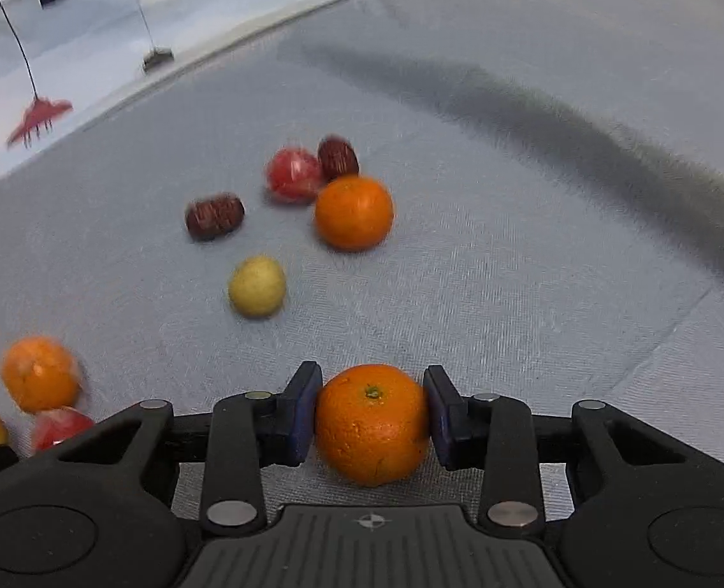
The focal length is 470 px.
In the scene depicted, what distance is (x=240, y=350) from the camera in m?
0.190

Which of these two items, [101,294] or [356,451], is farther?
[101,294]

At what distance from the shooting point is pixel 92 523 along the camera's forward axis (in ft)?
0.169

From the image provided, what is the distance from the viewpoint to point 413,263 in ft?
0.672

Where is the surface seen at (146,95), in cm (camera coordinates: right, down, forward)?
(-18.0, -16.1, 34.2)

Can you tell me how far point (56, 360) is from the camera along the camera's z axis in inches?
6.71

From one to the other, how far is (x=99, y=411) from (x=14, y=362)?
44mm

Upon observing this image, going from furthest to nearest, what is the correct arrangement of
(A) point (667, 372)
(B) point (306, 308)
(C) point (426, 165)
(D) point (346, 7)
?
(D) point (346, 7), (C) point (426, 165), (B) point (306, 308), (A) point (667, 372)

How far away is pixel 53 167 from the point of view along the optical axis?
301 mm

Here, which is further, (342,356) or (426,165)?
(426,165)

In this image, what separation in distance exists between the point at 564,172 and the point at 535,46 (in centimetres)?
16.2

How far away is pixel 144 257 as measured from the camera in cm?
22.9

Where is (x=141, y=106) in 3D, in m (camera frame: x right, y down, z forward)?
(-0.178, -0.148, 0.333)

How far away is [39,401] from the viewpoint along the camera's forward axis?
16.2 centimetres

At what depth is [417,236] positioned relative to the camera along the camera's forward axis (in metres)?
0.215

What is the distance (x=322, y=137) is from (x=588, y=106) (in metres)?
0.153

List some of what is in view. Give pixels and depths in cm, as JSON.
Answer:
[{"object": "yellow fruit", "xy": [257, 286], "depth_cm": 19.2}, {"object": "red fruit", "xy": [292, 174], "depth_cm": 23.6}, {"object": "orange", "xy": [371, 432], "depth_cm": 11.1}]

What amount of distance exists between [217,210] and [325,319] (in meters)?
0.086
